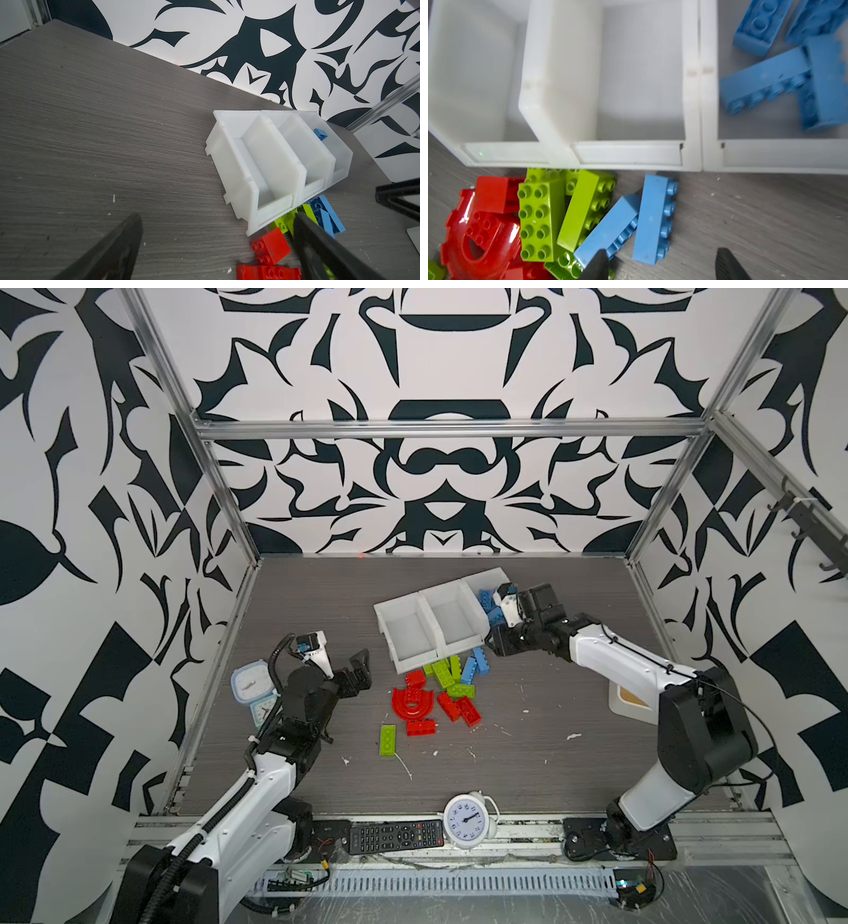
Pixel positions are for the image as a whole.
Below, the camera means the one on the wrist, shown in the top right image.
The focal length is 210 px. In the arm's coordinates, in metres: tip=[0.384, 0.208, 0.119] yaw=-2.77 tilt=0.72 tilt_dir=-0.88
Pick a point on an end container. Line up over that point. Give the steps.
End container: at (795, 156)
Spot straight below the gripper: (692, 220)
Gap right in the image ≈ 0.076 m
Gap up in the image ≈ 0.047 m
Image right, in the arm's axes = (cos(yaw), sin(yaw)) = (cos(-2.77), sin(-2.77)) = (-0.932, -0.363)
Image up, in the arm's axes = (-sin(yaw), cos(yaw)) = (0.363, -0.932)
Move = gap right * image right + gap up * image up = 0.076 * (-0.932, -0.363) + 0.047 * (0.363, -0.932) = (-0.054, -0.071) m
New position = tip + move = (0.384, 0.208) + (-0.054, -0.071) = (0.330, 0.137) m
Length of the move = sqrt((-0.054)^2 + (-0.071)^2) = 0.089 m
Lined up to begin with (within 0.02 m)? 0.089 >= 0.02, so no
